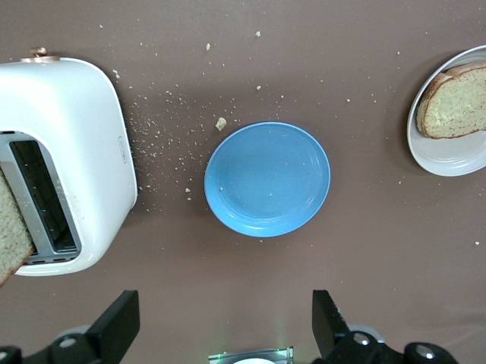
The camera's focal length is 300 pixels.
Suppose the image is mirrored so that its top and bottom trade places. Is the toaster then on the right or left side?
a) right
b) left
Answer:
b)
To slide the toaster away from the centre of the photo, which side of it should I push, left or right?
a) left
b) right
Answer:
b)
